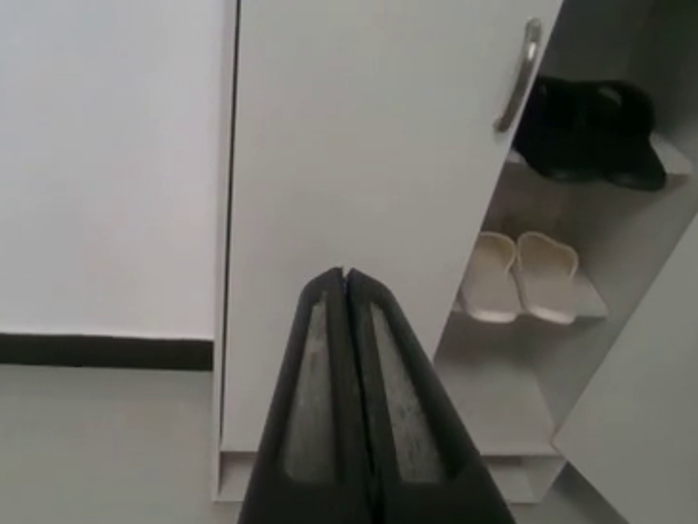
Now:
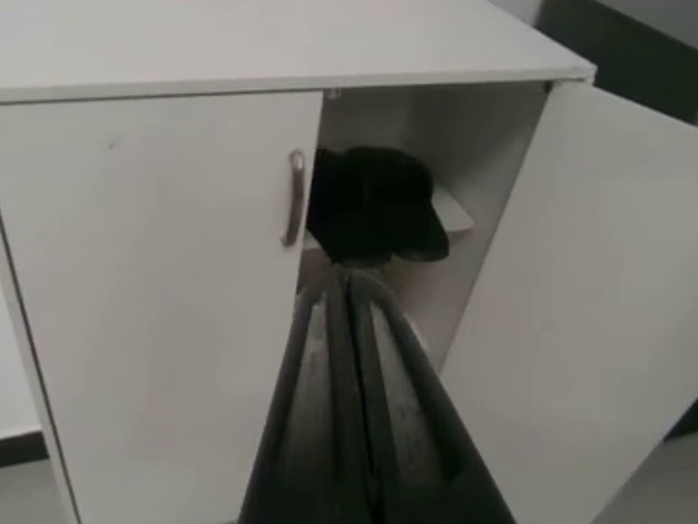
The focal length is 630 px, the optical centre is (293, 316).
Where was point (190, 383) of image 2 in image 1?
hidden
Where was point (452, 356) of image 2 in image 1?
[635, 319]
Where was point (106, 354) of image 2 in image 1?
[299, 218]
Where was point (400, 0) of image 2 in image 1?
out of view
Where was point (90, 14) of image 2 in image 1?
out of view
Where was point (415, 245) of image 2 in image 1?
[629, 170]
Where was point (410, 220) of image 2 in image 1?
[623, 151]
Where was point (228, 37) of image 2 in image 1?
out of view
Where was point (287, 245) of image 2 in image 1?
[499, 133]
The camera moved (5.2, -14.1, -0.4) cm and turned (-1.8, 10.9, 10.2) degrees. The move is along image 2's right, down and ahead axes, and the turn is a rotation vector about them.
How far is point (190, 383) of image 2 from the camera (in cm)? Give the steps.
Same point in image 1: hidden, so can't triangulate
Depth by eye ≈ 68.3 cm
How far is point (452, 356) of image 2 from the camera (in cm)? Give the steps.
Same point in image 1: (635, 319)
Lens distortion: small
With the camera's turn undone = (635, 319) rotated by (1.8, -10.9, -10.2) degrees = (488, 254)
Parallax in y = 254 - 356 = -102 px
Pixels from centre = 254 - 316 = -62 px
Depth = (focal length * move down - pixels from centre * move ahead) / parallax = (630 * (-14.1) - (-62) * (-0.4)) / (-102) = (-8883 - 24.8) / (-102) = -8907.8 / (-102) = 87.3 cm
